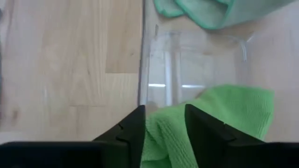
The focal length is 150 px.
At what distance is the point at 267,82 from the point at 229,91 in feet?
0.244

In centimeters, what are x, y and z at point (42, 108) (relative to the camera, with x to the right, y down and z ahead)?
(-14.5, 3.2, 20.3)

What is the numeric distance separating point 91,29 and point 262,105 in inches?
9.89

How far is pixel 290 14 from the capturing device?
24.1 cm

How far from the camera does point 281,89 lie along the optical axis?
220mm

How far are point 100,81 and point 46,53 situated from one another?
89mm

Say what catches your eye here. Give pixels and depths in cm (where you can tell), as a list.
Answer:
- bright green towel (231, 106): 18.8 cm
- clear tray (196, 46)

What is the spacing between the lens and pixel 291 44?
0.232 metres

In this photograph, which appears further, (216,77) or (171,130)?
(216,77)

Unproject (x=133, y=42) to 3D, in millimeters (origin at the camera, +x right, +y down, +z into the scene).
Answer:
(-24, -63, 225)

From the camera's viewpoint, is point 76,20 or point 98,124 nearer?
point 98,124

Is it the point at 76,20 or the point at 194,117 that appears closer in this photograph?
the point at 194,117

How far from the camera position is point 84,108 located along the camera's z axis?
20.5cm

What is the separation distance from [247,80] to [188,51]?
0.096 meters

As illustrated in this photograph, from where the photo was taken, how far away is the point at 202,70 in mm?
221

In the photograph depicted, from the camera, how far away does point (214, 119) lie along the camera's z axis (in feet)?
0.263

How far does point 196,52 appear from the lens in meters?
0.225

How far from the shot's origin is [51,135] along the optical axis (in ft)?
0.647
